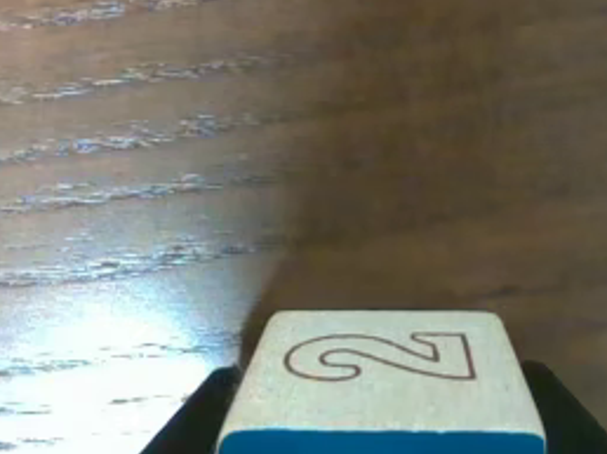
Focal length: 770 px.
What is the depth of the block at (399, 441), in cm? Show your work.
Physical size ≈ 2.9 cm
Opposite edges: (219, 441), (544, 441)
Size in pixels = 544 - 219 = 325 px
Depth = focal length * physical size / size in pixels = 770 * 2.9 / 325 = 6.9 cm
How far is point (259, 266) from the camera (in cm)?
9.7
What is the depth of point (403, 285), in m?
0.10
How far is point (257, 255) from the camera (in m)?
0.10
